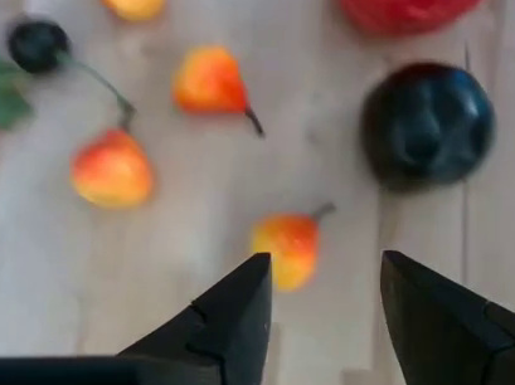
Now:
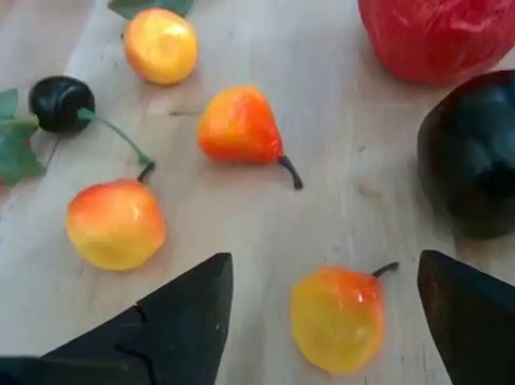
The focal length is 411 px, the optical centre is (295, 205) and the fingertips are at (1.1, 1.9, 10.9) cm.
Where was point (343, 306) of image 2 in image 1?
[289, 244]
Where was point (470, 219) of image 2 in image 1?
[391, 181]
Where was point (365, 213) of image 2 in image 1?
[312, 158]
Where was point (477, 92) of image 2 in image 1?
[412, 82]
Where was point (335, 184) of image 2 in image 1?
[290, 131]
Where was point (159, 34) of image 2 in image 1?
out of view
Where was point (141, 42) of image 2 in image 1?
out of view
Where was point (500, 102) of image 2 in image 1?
[425, 96]
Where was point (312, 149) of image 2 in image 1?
[274, 94]
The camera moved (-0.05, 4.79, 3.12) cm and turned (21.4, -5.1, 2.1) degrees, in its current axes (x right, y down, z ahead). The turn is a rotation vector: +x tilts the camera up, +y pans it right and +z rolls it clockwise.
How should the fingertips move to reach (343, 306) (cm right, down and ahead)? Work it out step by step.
In image 1: (289, 244)
Lens distortion: small
Corrected for the turn = (289, 244) rotated by (-21.4, 5.1, -2.1) degrees = (332, 413)
Disparity in y = 413 − 306 = 107 px
Pixels from centre = 413 − 205 = 208 px
Depth = (focal length × move down − pixels from centre × move ahead) ÷ disparity = (411 × 4.79 − 208 × 3.12) ÷ 107 = (1968.69 − 648.96) ÷ 107 = 1319.73 ÷ 107 = 12.3 cm
Right of the camera = (x − centre x) × depth ÷ focal length = (343 − 295) × 12.3 ÷ 411 = 1.4 cm
Down from the camera = (y − centre y) × depth ÷ focal length = (306 − 205) × 12.3 ÷ 411 = 3.0 cm
Offset = (right, down, depth) − fingertips = (1.4, 3.0, 12.3) − (1.1, 1.9, 10.9) = (0.3, 1.1, 1.4) cm
Would closing now pinch that exact spot? maybe
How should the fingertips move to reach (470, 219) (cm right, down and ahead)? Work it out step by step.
In image 1: (391, 181)
Lens distortion: small
Corrected for the turn = (391, 181) rotated by (-21.4, 5.1, -2.1) degrees = (439, 336)
Disparity in y = 336 − 219 = 117 px
Pixels from centre = 336 − 205 = 131 px
Depth = (focal length × move down − pixels from centre × move ahead) ÷ disparity = (411 × 4.79 − 131 × 3.12) ÷ 117 = (1968.69 − 408.72) ÷ 117 = 1559.97 ÷ 117 = 13.3 cm
Right of the camera = (x − centre x) × depth ÷ focal length = (470 − 295) × 13.3 ÷ 411 = 5.7 cm
Down from the camera = (y − centre y) × depth ÷ focal length = (219 − 205) × 13.3 ÷ 411 = 0.5 cm
Offset = (right, down, depth) − fingertips = (5.7, 0.5, 13.3) − (1.1, 1.9, 10.9) = (4.6, -1.4, 2.4) cm
Would closing now pinch that exact spot? no
